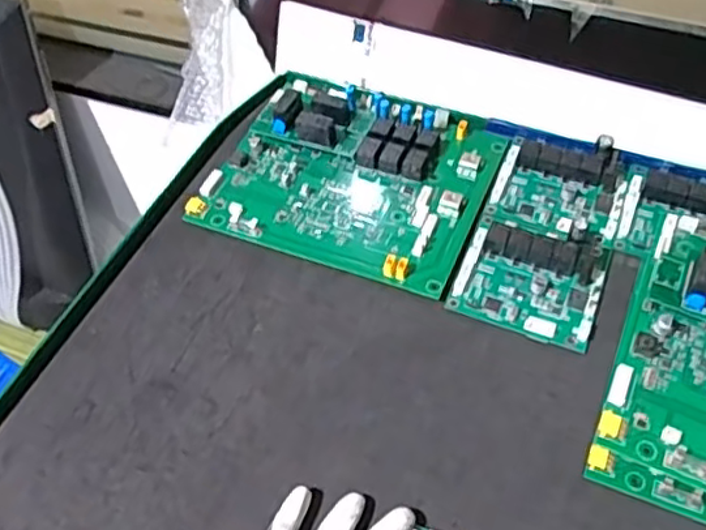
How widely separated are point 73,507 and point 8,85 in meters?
0.937

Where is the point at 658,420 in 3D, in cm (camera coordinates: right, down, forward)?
(16.9, 8.6, 40.1)

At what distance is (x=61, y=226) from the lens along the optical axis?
1.363 meters

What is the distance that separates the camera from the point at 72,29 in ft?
3.823

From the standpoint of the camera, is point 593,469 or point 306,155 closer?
point 593,469

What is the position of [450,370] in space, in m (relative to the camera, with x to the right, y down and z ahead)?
(0.062, 0.067, 0.466)

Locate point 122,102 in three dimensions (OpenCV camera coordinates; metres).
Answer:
(-0.398, -0.280, 1.265)

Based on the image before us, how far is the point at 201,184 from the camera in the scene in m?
0.562

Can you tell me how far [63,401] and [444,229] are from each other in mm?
277

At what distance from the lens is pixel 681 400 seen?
0.410 metres

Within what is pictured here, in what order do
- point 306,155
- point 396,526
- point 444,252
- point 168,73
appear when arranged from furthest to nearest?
1. point 168,73
2. point 306,155
3. point 444,252
4. point 396,526

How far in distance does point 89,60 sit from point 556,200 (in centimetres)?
95.0

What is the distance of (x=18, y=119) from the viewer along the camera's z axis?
120.1 cm

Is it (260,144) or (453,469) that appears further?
(260,144)

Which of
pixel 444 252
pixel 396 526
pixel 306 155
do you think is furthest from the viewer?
pixel 306 155

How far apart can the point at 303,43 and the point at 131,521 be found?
2.322 ft

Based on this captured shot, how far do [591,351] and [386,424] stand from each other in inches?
5.56

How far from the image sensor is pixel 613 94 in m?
0.847

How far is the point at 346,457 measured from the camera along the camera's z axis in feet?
1.412

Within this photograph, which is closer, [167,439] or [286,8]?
[167,439]

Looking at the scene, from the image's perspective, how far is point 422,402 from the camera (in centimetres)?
45.3

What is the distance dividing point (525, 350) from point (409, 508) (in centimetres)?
13.1

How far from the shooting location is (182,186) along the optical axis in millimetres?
565
